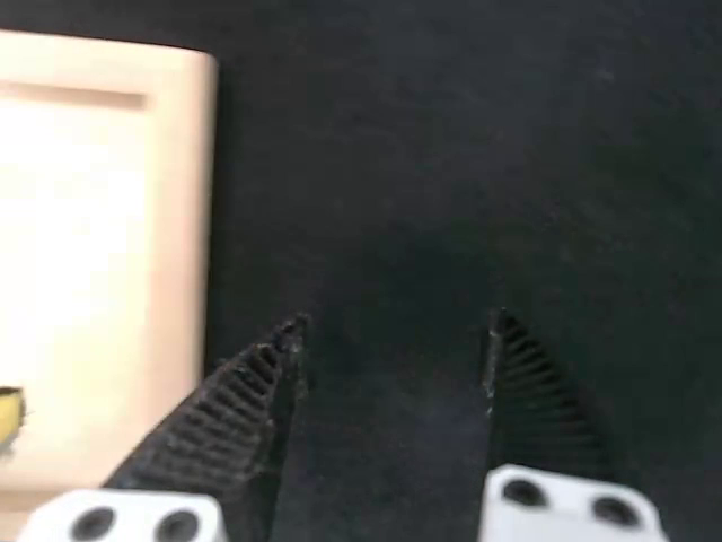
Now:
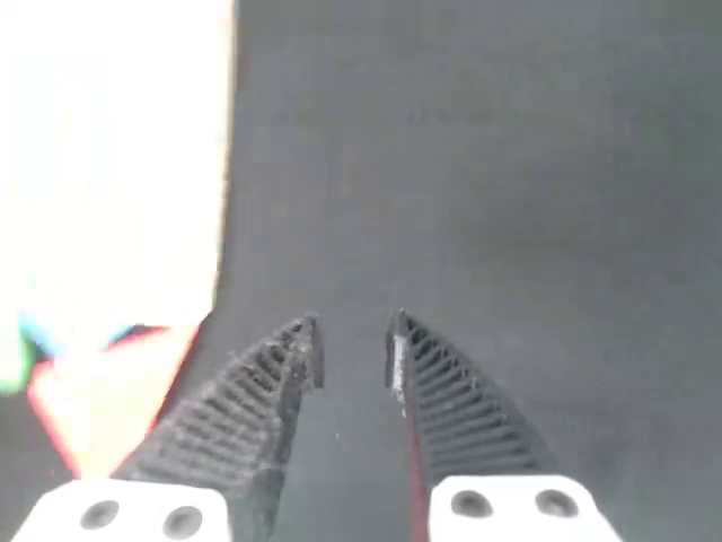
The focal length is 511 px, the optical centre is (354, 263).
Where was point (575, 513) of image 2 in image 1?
on the gripper
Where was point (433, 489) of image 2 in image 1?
on the gripper
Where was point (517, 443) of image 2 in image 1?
on the gripper
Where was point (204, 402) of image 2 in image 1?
on the gripper
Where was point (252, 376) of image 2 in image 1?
on the gripper
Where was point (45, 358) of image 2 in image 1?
out of view
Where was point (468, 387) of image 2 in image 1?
on the gripper
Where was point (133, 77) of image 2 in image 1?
out of view
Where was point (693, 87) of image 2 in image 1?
out of view
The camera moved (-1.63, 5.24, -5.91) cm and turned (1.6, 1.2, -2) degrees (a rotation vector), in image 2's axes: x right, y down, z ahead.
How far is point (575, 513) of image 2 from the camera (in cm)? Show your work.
In image 1: it moves with the camera, so can't triangulate
Estimated depth ≈ 7.4 cm
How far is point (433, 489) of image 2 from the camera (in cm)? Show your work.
In image 1: it moves with the camera, so can't triangulate
Estimated depth ≈ 7.6 cm
